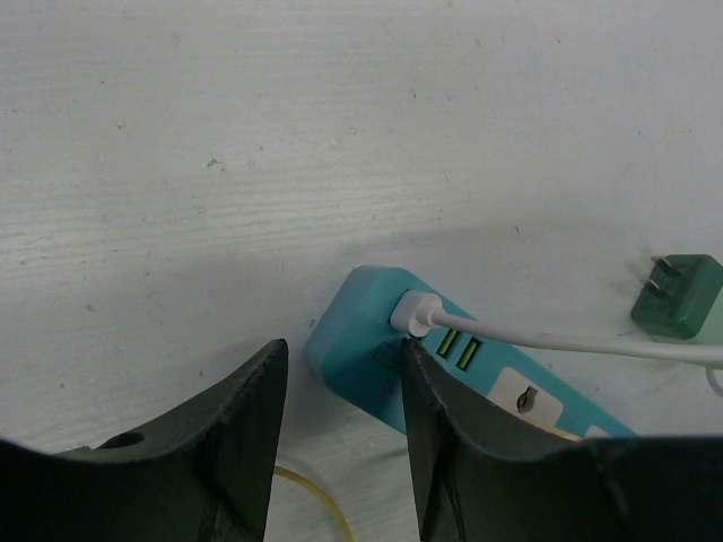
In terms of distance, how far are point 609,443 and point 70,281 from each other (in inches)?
6.49

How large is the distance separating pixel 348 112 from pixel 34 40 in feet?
0.352

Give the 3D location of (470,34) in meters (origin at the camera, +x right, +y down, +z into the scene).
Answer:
(0.044, -0.105, 0.191)

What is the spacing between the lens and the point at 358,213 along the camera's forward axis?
0.177m

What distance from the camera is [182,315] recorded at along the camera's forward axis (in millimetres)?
158

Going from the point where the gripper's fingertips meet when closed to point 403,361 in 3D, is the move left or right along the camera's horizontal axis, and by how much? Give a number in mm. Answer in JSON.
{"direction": "right", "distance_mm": 19}

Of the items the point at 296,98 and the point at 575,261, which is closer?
the point at 296,98

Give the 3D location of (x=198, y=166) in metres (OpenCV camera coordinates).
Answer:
(-0.062, -0.039, 0.159)

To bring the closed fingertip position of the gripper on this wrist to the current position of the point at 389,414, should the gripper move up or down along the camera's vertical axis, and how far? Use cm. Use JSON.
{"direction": "down", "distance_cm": 2.4}

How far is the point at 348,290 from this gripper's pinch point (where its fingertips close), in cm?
2.4

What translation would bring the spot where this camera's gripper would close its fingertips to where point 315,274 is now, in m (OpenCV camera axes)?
(-0.013, -0.024, 0.024)

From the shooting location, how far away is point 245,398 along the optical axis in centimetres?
9.6

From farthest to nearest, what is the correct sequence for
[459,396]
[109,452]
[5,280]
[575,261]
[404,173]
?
[575,261]
[404,173]
[5,280]
[459,396]
[109,452]

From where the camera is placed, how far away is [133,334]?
15.3 cm

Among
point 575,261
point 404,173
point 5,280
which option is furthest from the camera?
point 575,261

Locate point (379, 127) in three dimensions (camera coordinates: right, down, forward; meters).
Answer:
(0.004, -0.060, 0.179)

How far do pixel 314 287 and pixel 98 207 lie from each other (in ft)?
0.262

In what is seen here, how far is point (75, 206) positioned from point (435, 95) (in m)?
0.144

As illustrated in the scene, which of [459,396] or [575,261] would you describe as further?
[575,261]

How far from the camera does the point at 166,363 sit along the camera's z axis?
0.514 ft

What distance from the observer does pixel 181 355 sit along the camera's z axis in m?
0.158

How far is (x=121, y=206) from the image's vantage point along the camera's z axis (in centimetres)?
15.1

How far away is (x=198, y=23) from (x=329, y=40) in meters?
0.048

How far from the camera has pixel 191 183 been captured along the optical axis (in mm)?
158

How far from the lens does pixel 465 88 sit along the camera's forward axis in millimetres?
191

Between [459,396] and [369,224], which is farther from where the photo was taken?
[369,224]

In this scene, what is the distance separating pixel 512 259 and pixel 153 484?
6.92 inches
